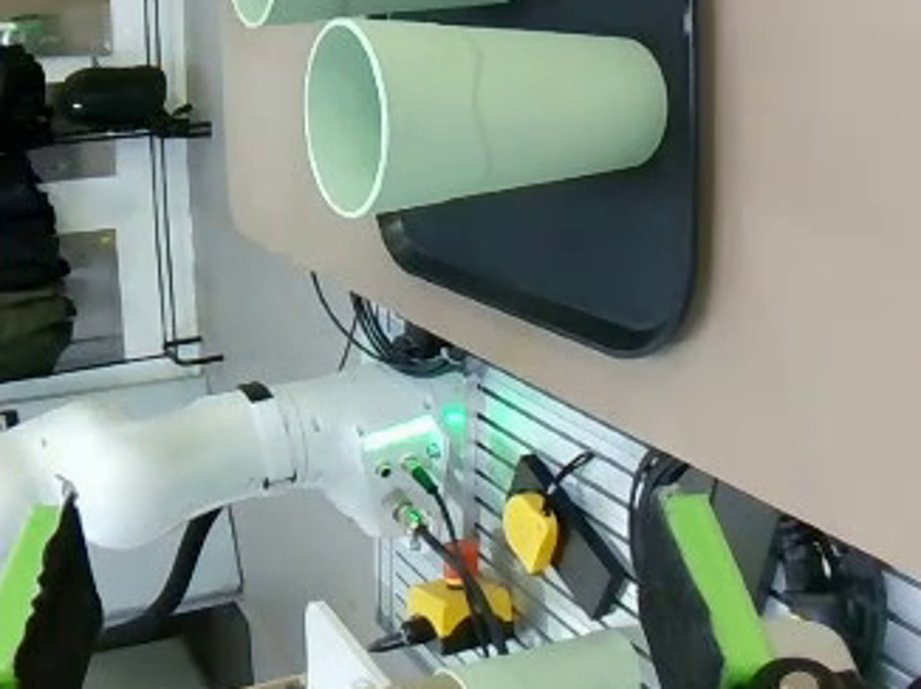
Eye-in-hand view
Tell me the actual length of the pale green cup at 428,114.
17.1 centimetres
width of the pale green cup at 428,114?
7.2 centimetres
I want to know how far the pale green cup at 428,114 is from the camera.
41.1 centimetres
